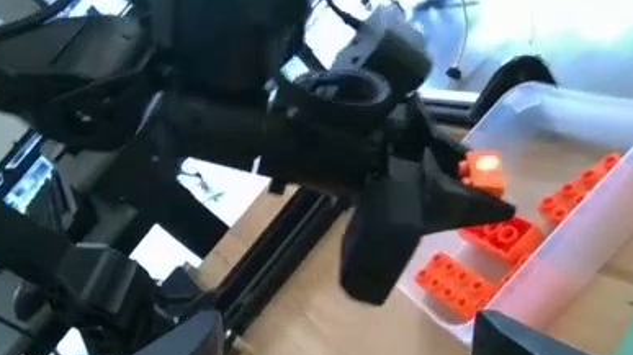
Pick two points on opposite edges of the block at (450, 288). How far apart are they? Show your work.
Actual span ~ 3.2 cm
Endpoints: (441, 301), (467, 267)
Apparent span = sqrt((467 - 441)**2 + (301 - 267)**2) = 43 px
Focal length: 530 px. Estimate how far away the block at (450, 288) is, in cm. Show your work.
Distance = focal length * actual span / apparent span = 530 * 3.2 / 43 = 39.4 cm
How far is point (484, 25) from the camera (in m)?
2.323
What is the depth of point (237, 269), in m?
0.615
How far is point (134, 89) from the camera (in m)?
0.294
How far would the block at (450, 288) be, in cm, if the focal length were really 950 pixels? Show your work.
Distance = focal length * actual span / apparent span = 950 * 3.2 / 43 = 70.7 cm
